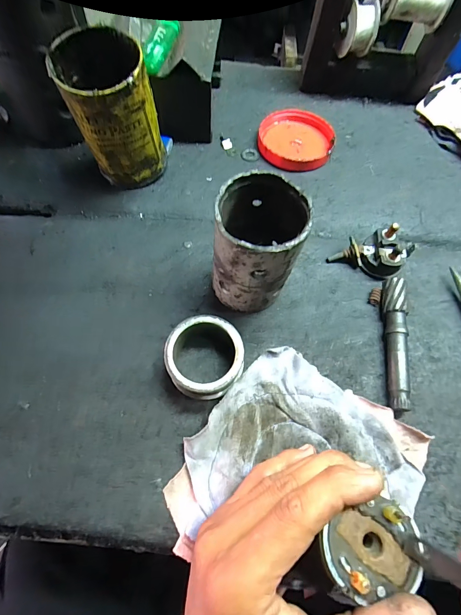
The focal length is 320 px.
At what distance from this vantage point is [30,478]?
0.238 metres

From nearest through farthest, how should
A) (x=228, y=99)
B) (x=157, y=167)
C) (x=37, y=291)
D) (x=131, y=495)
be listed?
(x=131, y=495) < (x=37, y=291) < (x=157, y=167) < (x=228, y=99)

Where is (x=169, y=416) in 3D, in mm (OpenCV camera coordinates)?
(-50, 89, 264)

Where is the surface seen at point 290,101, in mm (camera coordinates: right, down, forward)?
(80, -274, 432)

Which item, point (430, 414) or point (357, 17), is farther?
point (357, 17)

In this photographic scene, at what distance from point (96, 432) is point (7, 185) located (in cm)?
28.6

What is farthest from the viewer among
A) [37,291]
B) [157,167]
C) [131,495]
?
[157,167]

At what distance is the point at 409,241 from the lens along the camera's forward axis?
35.0cm

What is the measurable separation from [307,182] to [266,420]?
0.267 meters

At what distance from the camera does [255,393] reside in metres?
0.268

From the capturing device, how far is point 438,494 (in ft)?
0.794

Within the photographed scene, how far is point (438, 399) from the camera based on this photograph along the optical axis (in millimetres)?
273

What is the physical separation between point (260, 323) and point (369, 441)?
130 mm

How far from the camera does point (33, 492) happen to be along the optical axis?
23.5 centimetres

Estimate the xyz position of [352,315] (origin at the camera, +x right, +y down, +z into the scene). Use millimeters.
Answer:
(115, 8, 307)

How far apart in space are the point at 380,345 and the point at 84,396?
10.28 inches

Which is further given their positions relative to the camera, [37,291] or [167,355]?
[37,291]

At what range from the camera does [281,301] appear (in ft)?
1.015

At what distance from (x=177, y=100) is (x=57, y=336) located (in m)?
0.275

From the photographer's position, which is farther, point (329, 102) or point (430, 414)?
point (329, 102)

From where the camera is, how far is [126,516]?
23.0cm

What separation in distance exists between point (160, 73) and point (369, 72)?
10.74 inches

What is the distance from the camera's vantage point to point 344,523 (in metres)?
0.160
